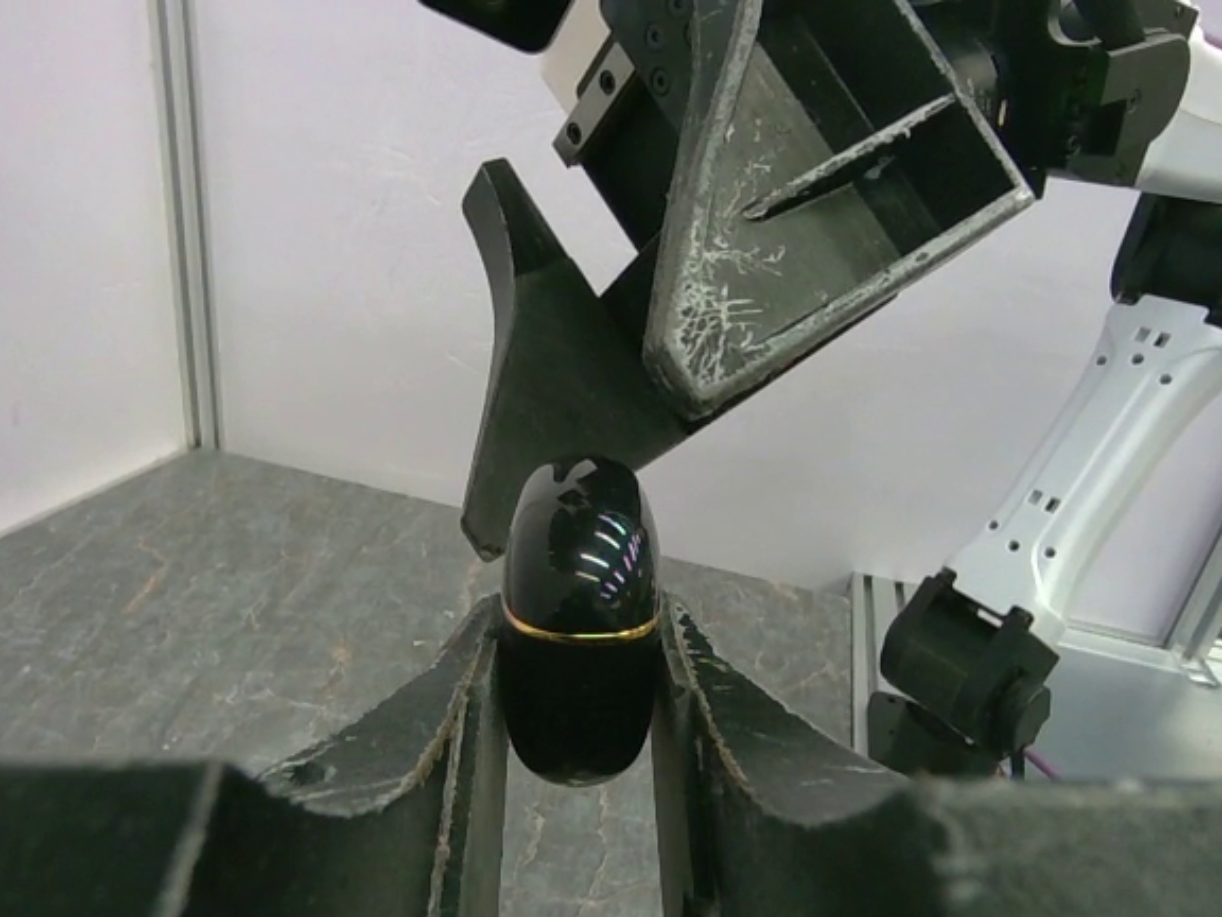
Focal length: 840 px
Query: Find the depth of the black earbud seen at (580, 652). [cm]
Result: The estimated depth of the black earbud seen at (580, 652) from the camera is 10.9 cm.
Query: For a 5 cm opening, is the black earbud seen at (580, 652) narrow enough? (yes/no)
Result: Yes
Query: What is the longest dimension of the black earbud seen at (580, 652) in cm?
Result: The overall length of the black earbud seen at (580, 652) works out to 4.6 cm.
